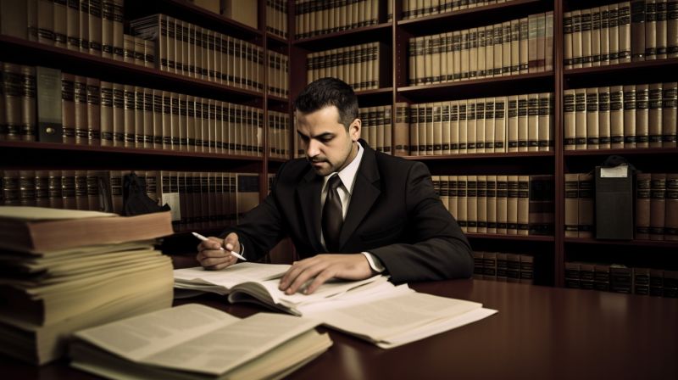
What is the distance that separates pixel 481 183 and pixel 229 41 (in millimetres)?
1573

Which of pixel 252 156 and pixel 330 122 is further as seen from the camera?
pixel 252 156

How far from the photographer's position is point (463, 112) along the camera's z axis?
2641 millimetres

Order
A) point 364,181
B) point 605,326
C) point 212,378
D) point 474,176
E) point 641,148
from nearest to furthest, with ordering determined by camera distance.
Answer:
point 212,378, point 605,326, point 364,181, point 641,148, point 474,176

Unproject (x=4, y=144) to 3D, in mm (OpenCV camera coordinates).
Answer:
(-1216, -165, 1763)

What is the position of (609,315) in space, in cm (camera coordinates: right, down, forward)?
(46, 21, 82)

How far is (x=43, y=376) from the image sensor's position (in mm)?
561

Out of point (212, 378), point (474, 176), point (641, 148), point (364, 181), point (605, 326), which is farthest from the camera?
point (474, 176)

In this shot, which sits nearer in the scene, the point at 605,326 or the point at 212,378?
the point at 212,378

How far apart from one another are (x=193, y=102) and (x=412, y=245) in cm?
168

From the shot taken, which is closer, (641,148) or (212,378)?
(212,378)

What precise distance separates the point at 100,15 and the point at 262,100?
1049mm

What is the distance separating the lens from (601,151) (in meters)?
2.29

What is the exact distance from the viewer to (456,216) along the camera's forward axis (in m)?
2.65

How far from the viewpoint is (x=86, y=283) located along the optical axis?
63 cm

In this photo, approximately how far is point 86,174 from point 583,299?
1931 millimetres

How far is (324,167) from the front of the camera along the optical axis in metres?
1.70

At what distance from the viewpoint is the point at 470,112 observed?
2.62m

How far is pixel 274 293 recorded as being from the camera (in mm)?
837

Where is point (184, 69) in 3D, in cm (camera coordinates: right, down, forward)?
(-78, -60, 244)

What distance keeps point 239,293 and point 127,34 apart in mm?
2020

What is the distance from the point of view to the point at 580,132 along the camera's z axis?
2363 millimetres

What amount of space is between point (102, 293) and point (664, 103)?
2418 mm
